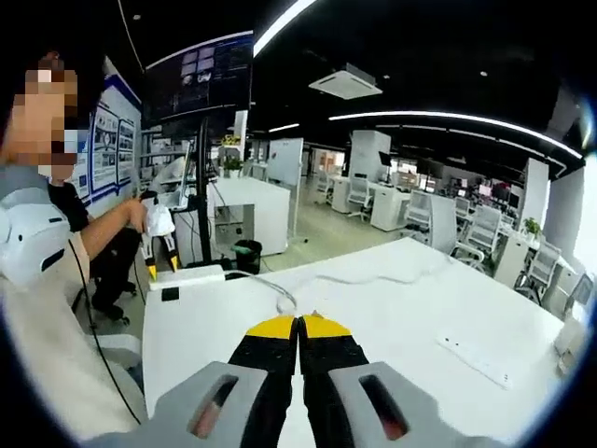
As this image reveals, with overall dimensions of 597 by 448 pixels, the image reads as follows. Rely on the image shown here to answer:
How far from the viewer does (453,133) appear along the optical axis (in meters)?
3.465

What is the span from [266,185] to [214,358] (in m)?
2.266

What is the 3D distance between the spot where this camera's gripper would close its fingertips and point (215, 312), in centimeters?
34.9

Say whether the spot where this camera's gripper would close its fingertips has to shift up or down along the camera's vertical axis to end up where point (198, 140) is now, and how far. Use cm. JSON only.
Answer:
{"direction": "up", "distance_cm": 44.3}

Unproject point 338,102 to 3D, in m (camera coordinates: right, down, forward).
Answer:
(0.913, -2.828, 3.745)

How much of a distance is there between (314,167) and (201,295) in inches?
196.84

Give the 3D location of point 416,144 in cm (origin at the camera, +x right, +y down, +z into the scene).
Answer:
(358.7, -250.1, 477.5)

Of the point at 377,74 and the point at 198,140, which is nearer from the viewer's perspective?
the point at 198,140

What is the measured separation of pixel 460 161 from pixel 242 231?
573.1cm

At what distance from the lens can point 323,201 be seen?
16.697 feet

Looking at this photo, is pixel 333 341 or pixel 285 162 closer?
pixel 333 341

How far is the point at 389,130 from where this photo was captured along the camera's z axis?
5285 millimetres

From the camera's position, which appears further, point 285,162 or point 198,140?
point 285,162

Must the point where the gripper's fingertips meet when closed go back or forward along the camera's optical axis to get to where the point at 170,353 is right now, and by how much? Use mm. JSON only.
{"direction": "forward", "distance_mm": 121}

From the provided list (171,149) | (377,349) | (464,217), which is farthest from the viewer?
(171,149)

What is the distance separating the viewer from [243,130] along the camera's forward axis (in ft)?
9.687

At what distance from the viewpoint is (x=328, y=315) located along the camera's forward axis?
416mm

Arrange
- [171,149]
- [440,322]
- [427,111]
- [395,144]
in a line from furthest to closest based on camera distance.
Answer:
[395,144] → [171,149] → [427,111] → [440,322]

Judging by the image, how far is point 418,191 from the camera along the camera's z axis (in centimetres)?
282.1

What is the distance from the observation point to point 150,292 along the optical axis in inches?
15.30

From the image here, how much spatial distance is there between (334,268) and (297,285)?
16.2 cm

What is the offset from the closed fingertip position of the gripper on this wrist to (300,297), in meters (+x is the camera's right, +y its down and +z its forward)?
(-0.004, 0.123, 0.347)

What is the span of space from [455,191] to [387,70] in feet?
12.929

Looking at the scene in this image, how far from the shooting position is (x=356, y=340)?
0.346m

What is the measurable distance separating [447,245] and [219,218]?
319.6 cm

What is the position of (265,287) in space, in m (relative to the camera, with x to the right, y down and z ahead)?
(-0.087, 0.161, 0.505)

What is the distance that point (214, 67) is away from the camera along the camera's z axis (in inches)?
20.14
